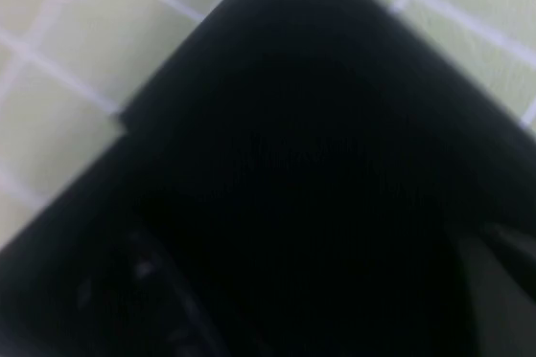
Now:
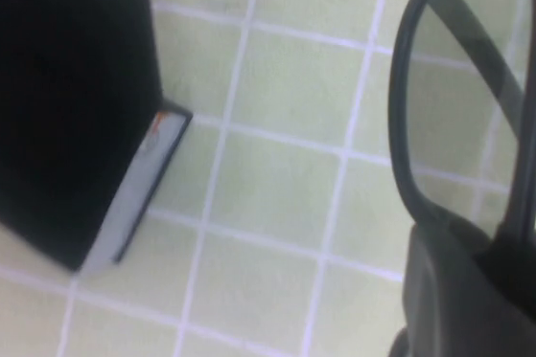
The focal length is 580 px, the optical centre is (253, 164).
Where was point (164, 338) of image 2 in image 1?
out of view
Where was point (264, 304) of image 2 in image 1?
out of view
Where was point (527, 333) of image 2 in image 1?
on the gripper
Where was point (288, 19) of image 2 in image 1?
out of view
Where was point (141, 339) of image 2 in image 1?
out of view
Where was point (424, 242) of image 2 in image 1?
on the gripper
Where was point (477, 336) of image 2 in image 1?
on the gripper
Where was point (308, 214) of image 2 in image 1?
out of view
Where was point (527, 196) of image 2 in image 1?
out of view
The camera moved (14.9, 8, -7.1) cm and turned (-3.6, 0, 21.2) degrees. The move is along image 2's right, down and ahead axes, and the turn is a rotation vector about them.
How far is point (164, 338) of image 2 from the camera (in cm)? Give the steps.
Same point in image 1: out of view, so can't triangulate
Depth by eye ≈ 23.8 cm
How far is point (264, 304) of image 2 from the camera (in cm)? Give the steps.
Same point in image 1: out of view, so can't triangulate
Depth by eye ≈ 23.1 cm
